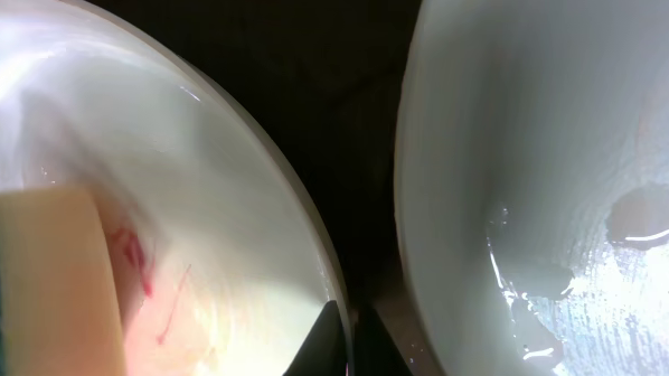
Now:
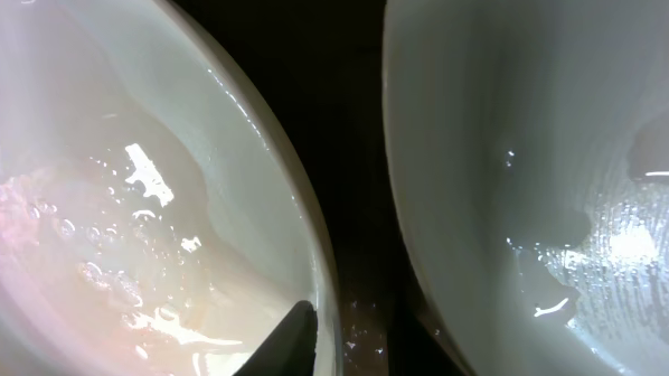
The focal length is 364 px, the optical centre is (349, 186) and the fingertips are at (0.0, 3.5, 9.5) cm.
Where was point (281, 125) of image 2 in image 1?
[294, 170]
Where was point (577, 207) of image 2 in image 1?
[563, 264]
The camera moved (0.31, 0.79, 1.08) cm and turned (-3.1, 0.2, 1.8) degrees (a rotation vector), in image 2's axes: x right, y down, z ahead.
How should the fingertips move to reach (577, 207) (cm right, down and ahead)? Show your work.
In image 1: (563, 264)
Lens distortion: small
Corrected for the turn = (563, 264) rotated by (3.1, -0.2, -1.8) degrees = (561, 237)
Parallax in y = 237 - 207 = 30 px
Pixels from centre = 237 - 186 = 51 px
Depth = (focal length · move down - pixels from centre · move ahead) / parallax = (364 · 0.79 - 51 · 1.08) / 30 = (287.56 - 55.08) / 30 = 232.48 / 30 = 7.7 cm
Right of the camera = (x - centre x) · depth / focal length = (577 - 349) · 7.7 / 364 = 4.8 cm
Down from the camera = (y - centre y) · depth / focal length = (207 - 186) · 7.7 / 364 = 0.4 cm
Offset = (right, down, depth) - fingertips = (4.8, 0.4, 7.7) - (0.0, 3.5, 9.5) = (4.8, -3.1, -1.8) cm
Between the fingers? no
